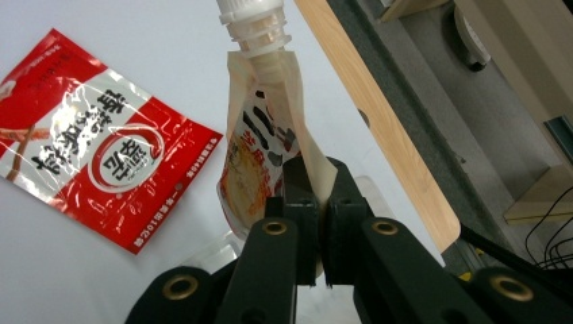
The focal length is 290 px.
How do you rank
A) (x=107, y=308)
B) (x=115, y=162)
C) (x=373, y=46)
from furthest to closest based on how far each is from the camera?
(x=373, y=46)
(x=115, y=162)
(x=107, y=308)

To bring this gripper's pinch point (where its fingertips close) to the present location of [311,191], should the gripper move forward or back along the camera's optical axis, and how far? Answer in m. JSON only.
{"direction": "back", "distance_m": 0.026}

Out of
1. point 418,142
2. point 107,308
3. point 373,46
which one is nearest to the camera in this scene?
point 107,308

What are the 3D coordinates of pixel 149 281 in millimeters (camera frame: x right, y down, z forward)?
(-138, 122, 296)

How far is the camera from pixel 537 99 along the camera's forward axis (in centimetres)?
112.0

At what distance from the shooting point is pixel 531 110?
1.148 m

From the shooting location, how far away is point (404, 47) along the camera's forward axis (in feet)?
4.937

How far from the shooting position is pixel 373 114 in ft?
1.633

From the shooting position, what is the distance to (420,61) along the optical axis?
1.514 m

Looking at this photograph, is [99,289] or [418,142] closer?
[99,289]

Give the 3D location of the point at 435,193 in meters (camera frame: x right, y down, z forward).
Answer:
(0.253, 0.054, 0.493)

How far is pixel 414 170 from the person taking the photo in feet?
1.611

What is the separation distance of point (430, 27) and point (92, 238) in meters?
1.867

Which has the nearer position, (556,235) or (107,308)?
(107,308)

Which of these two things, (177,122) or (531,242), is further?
(531,242)

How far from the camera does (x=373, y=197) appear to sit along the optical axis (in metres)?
0.325

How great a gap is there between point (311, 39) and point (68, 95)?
1.118 feet

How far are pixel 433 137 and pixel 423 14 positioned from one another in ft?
2.527

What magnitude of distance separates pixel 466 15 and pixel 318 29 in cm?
105.5

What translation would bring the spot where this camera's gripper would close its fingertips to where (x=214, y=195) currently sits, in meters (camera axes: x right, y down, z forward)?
(-0.093, 0.033, 0.232)

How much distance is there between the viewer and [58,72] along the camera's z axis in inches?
12.24

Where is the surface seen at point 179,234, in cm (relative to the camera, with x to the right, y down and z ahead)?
(-11.6, 7.9, 31.8)

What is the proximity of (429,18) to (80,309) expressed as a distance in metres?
1.957

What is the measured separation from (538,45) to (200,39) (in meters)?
1.242

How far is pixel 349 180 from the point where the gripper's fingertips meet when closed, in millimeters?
24

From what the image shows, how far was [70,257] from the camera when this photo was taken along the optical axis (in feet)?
0.913

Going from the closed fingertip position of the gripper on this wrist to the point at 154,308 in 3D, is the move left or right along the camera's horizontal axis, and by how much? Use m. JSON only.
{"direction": "left", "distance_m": 0.031}
